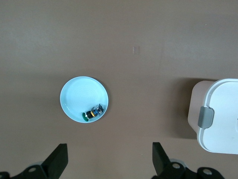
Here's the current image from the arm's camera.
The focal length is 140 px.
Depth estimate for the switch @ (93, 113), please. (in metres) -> The depth is 0.553 m.
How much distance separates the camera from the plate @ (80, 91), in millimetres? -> Looks like 568 mm.
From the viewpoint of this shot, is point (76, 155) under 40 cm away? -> no
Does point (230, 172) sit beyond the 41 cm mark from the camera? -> yes
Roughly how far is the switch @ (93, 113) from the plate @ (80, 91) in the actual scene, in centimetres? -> Looks like 10.0 cm.
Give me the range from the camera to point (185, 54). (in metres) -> The camera is 0.536 m from point (185, 54).
